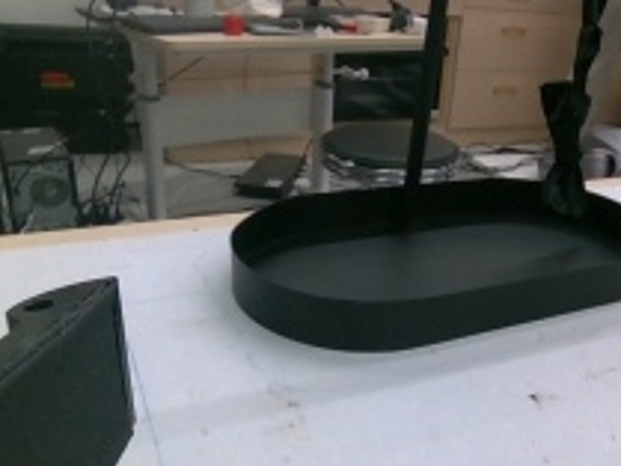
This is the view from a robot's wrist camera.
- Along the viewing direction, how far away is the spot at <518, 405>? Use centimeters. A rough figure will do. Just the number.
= 30
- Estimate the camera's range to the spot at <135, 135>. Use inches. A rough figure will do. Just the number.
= 108
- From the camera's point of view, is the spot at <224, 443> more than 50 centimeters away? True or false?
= false
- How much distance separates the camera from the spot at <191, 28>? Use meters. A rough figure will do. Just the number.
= 1.55
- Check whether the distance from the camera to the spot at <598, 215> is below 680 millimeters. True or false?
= true
